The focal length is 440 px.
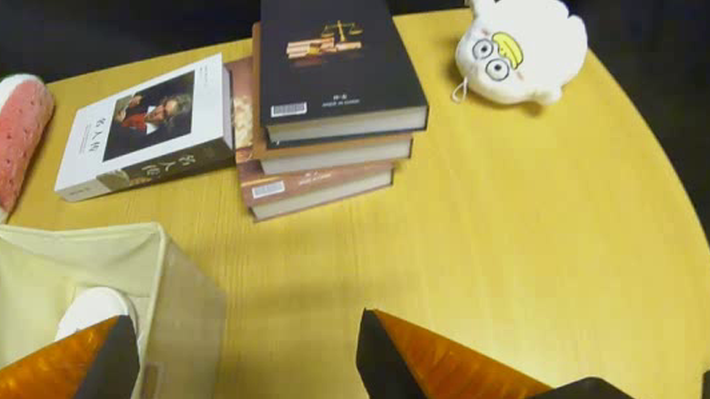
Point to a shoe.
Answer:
(94, 311)

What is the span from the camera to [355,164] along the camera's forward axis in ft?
1.570

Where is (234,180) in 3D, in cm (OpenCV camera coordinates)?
(-14.8, -2.6, 52.6)

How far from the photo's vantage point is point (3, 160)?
0.477 meters

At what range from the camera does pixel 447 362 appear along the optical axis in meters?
0.118

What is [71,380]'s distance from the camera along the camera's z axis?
3.60 inches

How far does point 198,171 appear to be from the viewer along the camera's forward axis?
0.537 meters

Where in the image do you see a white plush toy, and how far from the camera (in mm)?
(519, 47), 510 mm

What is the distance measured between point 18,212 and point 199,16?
540 millimetres

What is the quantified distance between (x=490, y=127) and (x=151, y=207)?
453 mm

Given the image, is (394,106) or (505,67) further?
(505,67)

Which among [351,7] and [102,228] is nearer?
[102,228]

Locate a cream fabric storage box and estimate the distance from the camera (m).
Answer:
(168, 324), 0.285 m

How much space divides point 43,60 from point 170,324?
796 millimetres

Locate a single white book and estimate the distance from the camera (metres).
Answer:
(144,128), 0.505 metres

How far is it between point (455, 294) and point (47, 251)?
1.273 feet

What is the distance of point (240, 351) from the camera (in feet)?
1.323

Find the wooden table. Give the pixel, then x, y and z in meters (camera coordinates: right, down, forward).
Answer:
(530, 258), at (0.190, 0.074, 0.440)

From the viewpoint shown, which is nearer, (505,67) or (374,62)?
(374,62)

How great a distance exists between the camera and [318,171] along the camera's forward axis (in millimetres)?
476

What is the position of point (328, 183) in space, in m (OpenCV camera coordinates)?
(-0.028, -0.020, 0.476)

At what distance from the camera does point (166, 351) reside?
276 millimetres
